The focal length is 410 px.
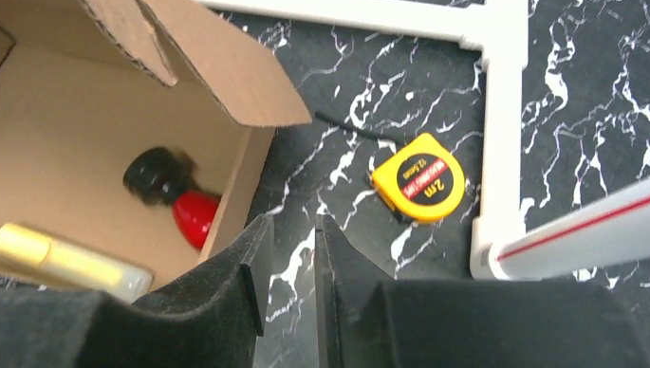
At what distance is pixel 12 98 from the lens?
0.331 meters

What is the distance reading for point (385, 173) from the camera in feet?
0.974

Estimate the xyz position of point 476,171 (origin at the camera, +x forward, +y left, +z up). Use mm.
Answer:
(318, -116, 10)

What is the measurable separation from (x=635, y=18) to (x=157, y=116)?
0.419 metres

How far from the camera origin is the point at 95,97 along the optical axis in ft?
1.091

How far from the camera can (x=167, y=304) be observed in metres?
0.070

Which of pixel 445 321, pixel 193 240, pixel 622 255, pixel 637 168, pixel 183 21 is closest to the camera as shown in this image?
pixel 445 321

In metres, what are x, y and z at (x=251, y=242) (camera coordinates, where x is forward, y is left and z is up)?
(0.116, 0.021, -0.016)

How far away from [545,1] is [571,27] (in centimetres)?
3.4

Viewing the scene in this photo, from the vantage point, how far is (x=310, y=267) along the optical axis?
0.296 metres

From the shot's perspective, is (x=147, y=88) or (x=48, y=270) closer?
(x=48, y=270)

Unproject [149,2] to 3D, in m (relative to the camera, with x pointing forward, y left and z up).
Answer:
(0.159, 0.070, 0.072)

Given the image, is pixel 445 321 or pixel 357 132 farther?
pixel 357 132

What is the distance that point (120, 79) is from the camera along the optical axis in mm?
336

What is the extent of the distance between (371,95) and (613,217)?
0.718ft

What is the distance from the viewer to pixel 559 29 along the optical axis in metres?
0.358

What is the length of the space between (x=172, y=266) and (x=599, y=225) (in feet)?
0.845

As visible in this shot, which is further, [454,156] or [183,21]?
[454,156]

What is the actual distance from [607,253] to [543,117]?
203mm

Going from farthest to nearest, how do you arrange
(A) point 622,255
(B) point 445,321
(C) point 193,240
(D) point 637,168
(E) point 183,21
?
(D) point 637,168
(C) point 193,240
(E) point 183,21
(A) point 622,255
(B) point 445,321

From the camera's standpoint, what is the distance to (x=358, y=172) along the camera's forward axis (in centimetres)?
31.8

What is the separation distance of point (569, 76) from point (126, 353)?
0.391 m

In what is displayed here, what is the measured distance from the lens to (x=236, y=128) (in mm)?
323
